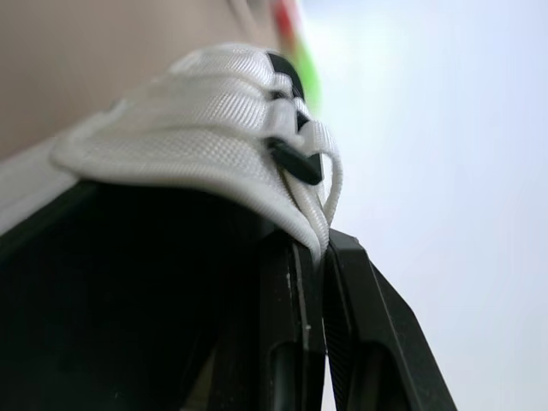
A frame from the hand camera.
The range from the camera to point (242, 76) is 9.1 cm.
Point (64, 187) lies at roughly 7.2 cm from the camera.
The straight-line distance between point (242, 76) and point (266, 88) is 0.7 cm.
